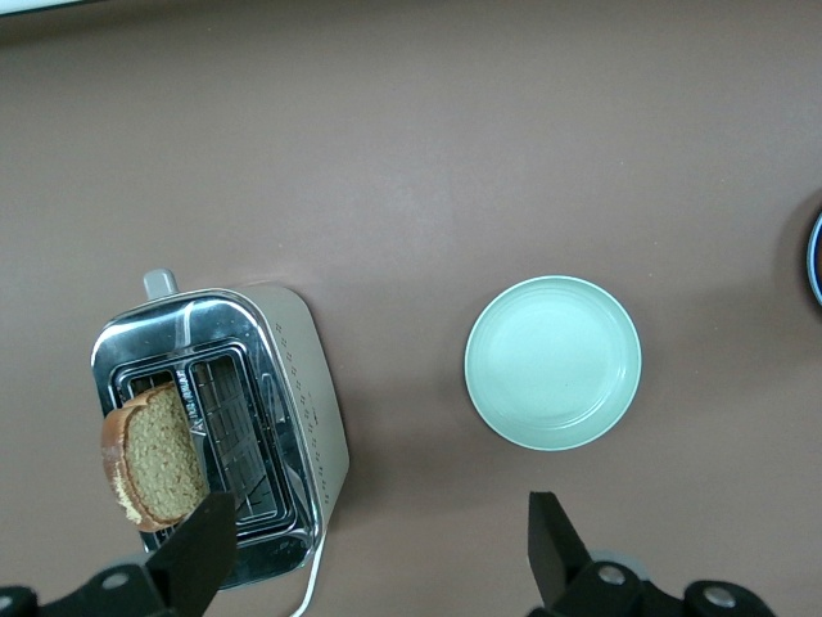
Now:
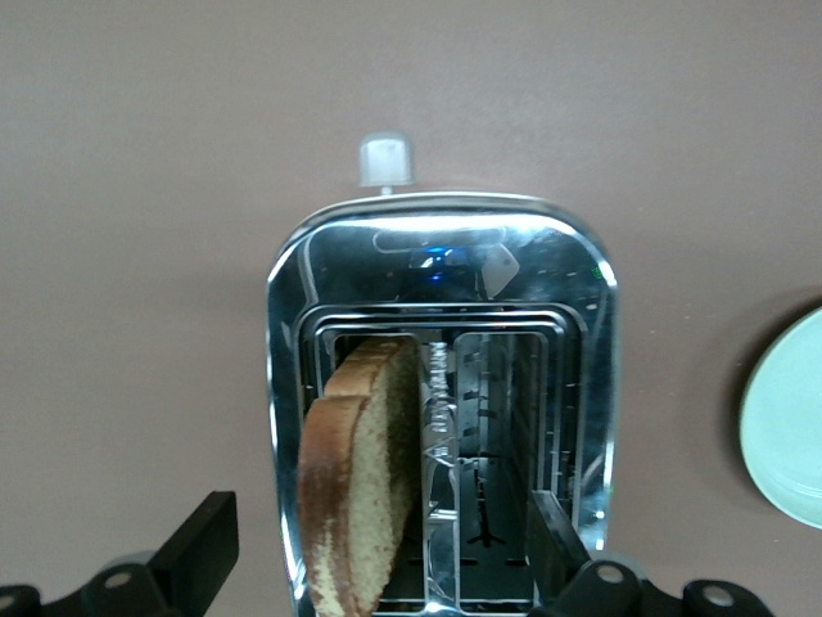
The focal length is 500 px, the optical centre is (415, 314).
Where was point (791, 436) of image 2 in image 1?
[516, 391]
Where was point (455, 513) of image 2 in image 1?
[218, 463]
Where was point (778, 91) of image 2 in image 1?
[427, 181]
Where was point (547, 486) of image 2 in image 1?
[258, 436]
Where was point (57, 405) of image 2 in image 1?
[22, 490]
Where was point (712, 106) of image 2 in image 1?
[391, 198]
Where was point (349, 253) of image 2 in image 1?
[125, 337]
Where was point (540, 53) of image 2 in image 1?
[280, 192]
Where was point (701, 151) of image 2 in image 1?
[394, 225]
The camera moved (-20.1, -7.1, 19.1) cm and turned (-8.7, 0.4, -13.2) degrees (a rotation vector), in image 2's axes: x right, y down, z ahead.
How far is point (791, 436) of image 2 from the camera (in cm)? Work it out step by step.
Match in image 1: (516, 391)
Lens distortion: small
Without the rotation = (516, 391) rotated by (8.7, -0.4, 13.2) degrees = (500, 335)
Disparity in x = 500 - 791 = -291 px
Pixels from centre = 500 - 415 = 85 px
Depth = (focal length × move right - pixels from centre × move ahead) / disparity = (500 × (-20.1) - 85 × 19.1) / (-291) = (-10050 - 1623.5) / (-291) = -11673.5 / (-291) = 40.1 cm
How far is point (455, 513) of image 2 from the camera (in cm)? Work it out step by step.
Match in image 1: (218, 463)
Lens distortion: small
Without the rotation = (218, 463) rotated by (8.7, -0.4, 13.2) degrees = (200, 337)
Disparity in x = 200 - 455 = -255 px
Pixels from centre = 200 - 415 = -215 px
Depth = (focal length × move right - pixels from centre × move ahead) / disparity = (500 × (-20.1) - (-215) × 19.1) / (-255) = (-10050 - (-4106.5)) / (-255) = -5943.5 / (-255) = 23.3 cm
